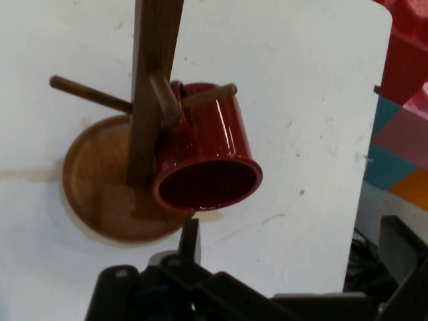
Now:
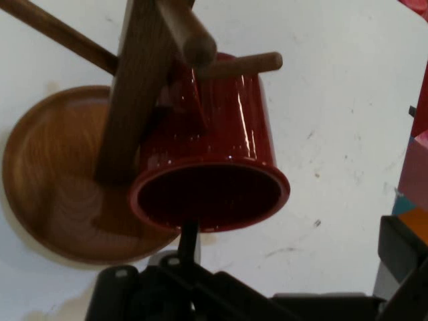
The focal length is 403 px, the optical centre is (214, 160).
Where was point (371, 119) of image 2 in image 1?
[340, 102]
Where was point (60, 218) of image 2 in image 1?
[108, 214]
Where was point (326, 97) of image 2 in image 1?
[300, 91]
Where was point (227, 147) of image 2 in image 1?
[213, 149]
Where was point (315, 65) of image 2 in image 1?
[288, 66]
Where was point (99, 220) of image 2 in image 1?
[135, 212]
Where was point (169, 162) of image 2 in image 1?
[175, 164]
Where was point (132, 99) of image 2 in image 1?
[144, 128]
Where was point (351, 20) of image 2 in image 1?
[316, 20]
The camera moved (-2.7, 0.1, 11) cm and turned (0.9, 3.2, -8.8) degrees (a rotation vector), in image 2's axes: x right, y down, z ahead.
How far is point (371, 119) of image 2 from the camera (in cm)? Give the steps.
Match in image 1: (340, 102)
Lens distortion: small
With the camera's turn undone = (340, 102) rotated by (-0.9, -3.2, 8.8) degrees = (322, 127)
Shift in x = 322 - 371 = -49 px
Pixels from centre = 322 - 214 = 108 px
Depth = (focal length · move right - pixels from centre · move ahead) / shift = (403 · (-2.7) - 108 · 11) / (-49) = (-1088.1 - 1188) / (-49) = -2276.1 / (-49) = 46.5 cm
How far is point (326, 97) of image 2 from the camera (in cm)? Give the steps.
Match in image 1: (300, 91)
Lens distortion: small
With the camera's turn undone = (300, 91) rotated by (-0.9, -3.2, 8.8) degrees = (286, 110)
Shift in x = 286 - 326 = -40 px
Pixels from centre = 286 - 214 = 72 px
Depth = (focal length · move right - pixels from centre · move ahead) / shift = (403 · (-2.7) - 72 · 11) / (-40) = (-1088.1 - 792) / (-40) = -1880.1 / (-40) = 47.0 cm
